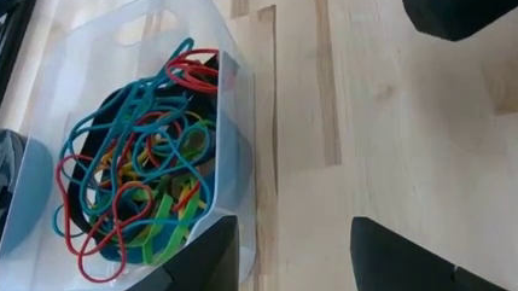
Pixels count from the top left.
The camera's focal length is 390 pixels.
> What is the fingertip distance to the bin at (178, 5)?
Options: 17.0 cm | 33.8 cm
33.8 cm
